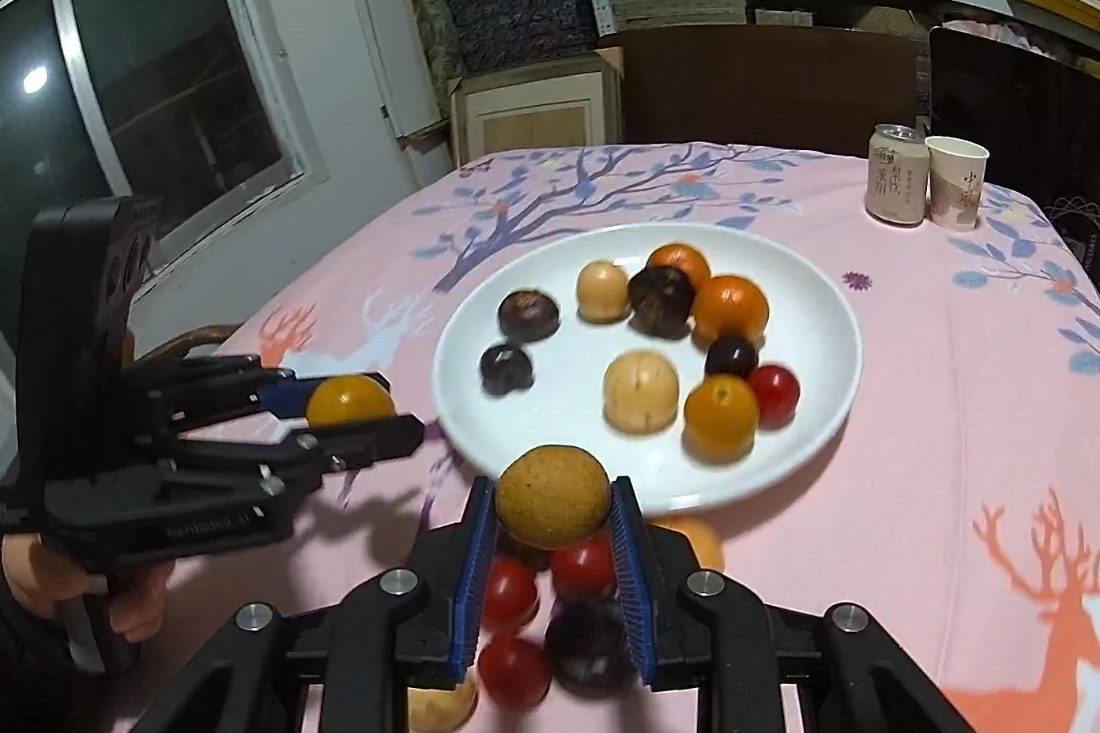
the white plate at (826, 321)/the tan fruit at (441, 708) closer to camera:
The tan fruit.
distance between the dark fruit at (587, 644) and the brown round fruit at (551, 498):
9.3 centimeters.
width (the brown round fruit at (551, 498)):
2.8 centimeters.
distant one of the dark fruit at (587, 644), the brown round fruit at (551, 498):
The dark fruit.
